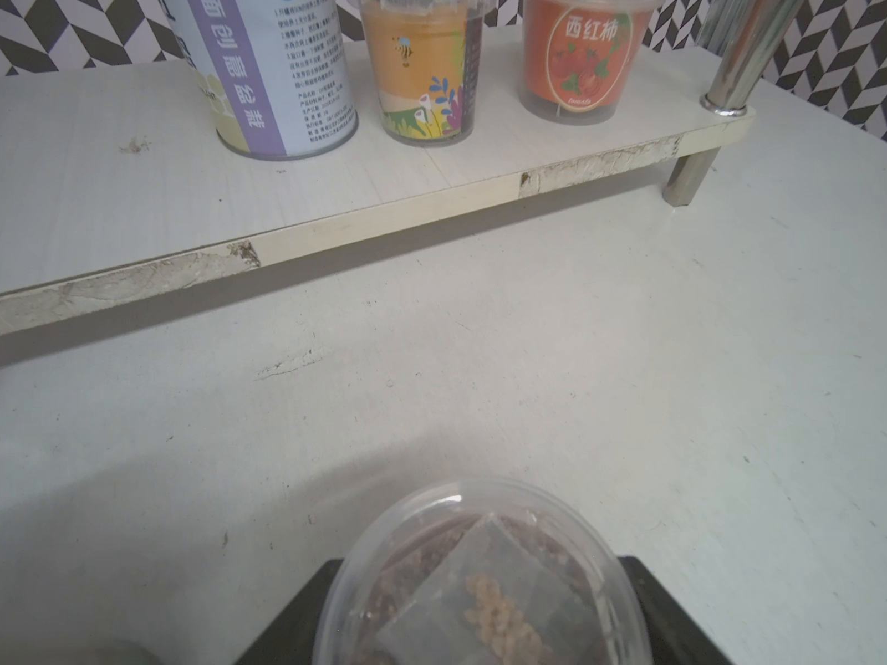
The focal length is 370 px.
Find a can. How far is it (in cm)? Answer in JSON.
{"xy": [263, 49], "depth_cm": 15.5}
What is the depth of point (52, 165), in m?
0.17
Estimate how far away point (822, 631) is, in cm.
14.8
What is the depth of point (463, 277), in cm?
24.2
